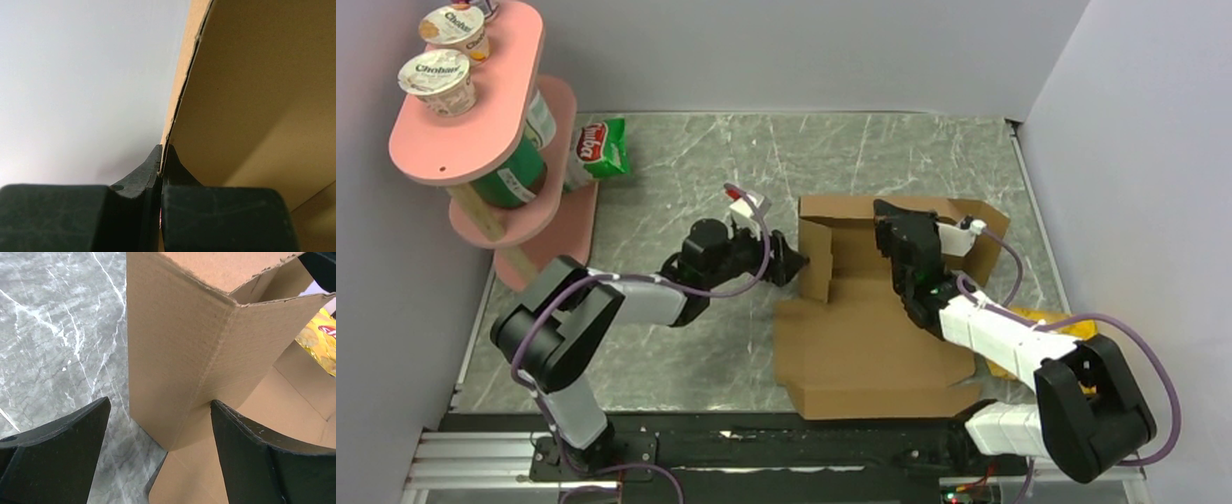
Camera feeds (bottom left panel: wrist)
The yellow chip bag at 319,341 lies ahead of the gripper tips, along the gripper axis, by 23.3 cm.
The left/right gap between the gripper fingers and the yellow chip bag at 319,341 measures 30.2 cm to the right.
